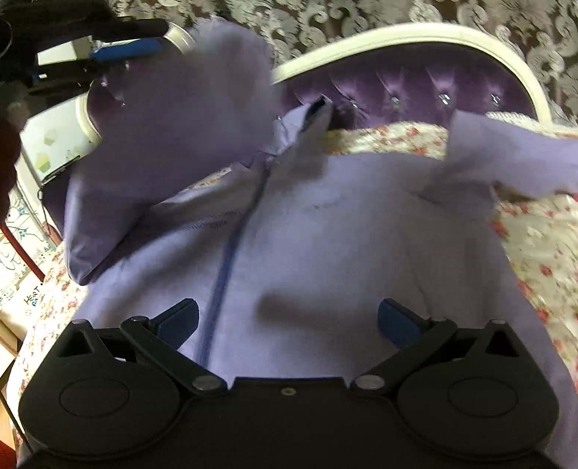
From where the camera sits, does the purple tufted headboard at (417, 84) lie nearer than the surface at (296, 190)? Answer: No
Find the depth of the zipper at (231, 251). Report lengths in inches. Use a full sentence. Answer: The camera is separated from the zipper at (231, 251) by 9.7 in.
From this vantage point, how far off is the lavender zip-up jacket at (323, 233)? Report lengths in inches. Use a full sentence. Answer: The lavender zip-up jacket at (323, 233) is at a depth of 9.4 in.
